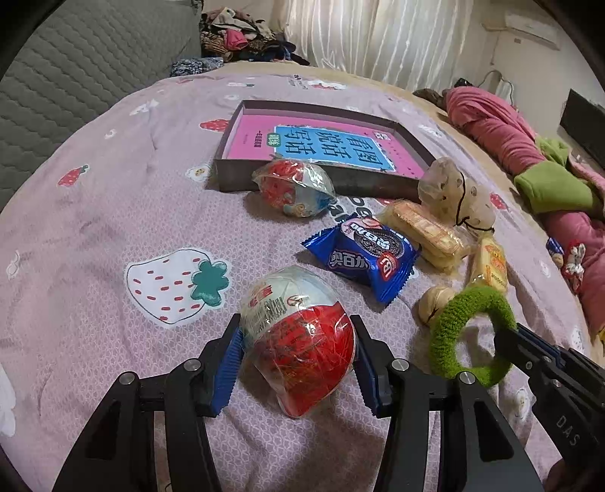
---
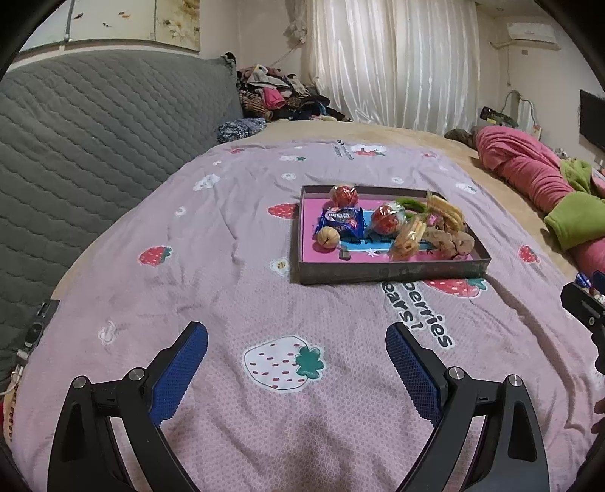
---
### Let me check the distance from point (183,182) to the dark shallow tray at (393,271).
0.571 m

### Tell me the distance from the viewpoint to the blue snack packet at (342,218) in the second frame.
0.369 m

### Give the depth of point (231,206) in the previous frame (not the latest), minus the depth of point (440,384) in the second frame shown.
0.146 m

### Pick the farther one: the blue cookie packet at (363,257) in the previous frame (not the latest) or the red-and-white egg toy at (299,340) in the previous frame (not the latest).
the blue cookie packet

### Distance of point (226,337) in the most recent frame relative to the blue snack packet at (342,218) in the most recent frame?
0.251 m

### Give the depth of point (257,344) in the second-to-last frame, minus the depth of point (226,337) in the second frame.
-0.138 m

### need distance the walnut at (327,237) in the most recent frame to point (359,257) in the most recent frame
0.055 m

